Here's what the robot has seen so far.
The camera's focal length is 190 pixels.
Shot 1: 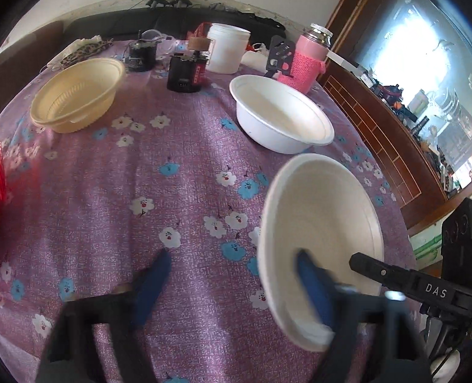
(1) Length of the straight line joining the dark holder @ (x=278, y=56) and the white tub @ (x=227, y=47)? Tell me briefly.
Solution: It comes to 100 millimeters.
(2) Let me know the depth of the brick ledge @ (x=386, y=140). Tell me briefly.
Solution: Its depth is about 676 millimeters.
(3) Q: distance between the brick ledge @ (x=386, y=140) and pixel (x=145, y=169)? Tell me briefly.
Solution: Around 1008 millimeters.
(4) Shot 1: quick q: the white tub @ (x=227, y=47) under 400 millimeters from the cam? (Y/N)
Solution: Y
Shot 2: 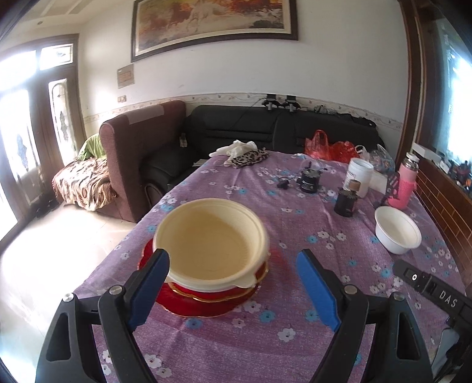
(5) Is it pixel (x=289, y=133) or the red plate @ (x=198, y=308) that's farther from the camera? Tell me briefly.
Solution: That's pixel (x=289, y=133).
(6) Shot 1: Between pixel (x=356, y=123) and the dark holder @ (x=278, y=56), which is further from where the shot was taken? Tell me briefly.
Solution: Pixel (x=356, y=123) lies farther out.
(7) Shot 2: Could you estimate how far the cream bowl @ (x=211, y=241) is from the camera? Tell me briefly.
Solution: Approximately 279 millimeters.
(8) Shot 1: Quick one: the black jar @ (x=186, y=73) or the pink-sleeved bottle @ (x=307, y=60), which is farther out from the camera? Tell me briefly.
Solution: The more distant is the pink-sleeved bottle.
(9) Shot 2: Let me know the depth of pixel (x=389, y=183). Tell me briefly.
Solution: Depth: 412 millimeters.
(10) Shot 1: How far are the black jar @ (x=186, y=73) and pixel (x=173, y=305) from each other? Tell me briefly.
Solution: That's roughly 280 millimeters.
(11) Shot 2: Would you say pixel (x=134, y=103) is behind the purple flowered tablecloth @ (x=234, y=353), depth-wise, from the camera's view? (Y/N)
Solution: Y
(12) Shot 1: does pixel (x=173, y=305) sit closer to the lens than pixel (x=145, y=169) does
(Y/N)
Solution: Y
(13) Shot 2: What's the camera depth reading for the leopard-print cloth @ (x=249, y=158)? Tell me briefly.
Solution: Its depth is about 686 millimeters.
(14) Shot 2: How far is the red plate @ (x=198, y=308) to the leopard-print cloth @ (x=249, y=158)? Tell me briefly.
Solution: I'd say 564 millimeters.
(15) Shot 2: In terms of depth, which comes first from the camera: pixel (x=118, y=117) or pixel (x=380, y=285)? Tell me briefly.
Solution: It looks like pixel (x=380, y=285) is nearer.
